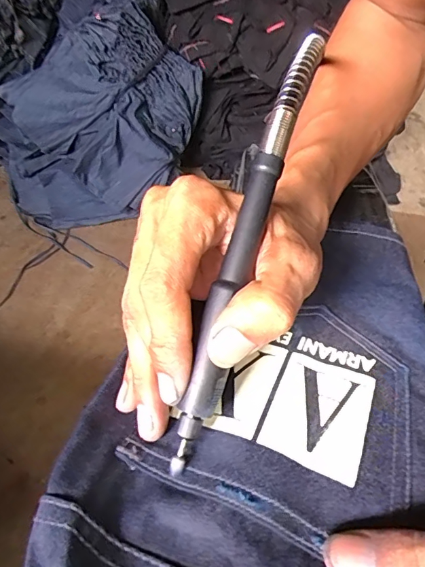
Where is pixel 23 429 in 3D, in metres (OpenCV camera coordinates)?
(-0.524, 0.404, 1.209)

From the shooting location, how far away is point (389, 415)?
207mm

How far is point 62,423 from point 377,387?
3.951ft

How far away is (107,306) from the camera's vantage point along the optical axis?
1.542 meters

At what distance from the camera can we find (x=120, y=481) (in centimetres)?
18.9

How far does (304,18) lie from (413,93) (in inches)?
60.52

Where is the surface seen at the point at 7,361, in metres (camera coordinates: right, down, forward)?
(-0.631, 0.240, 1.345)

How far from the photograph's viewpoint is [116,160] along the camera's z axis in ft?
5.734

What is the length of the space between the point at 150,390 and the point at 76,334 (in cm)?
131.8

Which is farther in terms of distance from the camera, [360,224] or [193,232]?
[360,224]

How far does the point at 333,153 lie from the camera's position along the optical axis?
0.277 m

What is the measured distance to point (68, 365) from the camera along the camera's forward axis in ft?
4.456

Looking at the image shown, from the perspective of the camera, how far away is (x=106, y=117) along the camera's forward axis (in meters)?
1.771

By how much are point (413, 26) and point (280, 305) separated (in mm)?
294

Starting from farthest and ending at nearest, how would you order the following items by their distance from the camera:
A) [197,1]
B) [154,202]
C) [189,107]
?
1. [189,107]
2. [197,1]
3. [154,202]

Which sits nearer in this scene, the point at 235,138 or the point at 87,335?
the point at 87,335

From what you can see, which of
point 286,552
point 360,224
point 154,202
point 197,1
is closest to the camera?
point 286,552

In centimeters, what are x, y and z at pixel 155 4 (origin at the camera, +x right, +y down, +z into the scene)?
(-25.5, -125.4, 196.3)

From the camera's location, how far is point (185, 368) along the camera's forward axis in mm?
182

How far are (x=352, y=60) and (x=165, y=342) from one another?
261 millimetres

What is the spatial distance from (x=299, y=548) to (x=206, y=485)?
0.043 m

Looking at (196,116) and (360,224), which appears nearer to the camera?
(360,224)

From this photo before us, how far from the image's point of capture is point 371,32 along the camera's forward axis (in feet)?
1.077
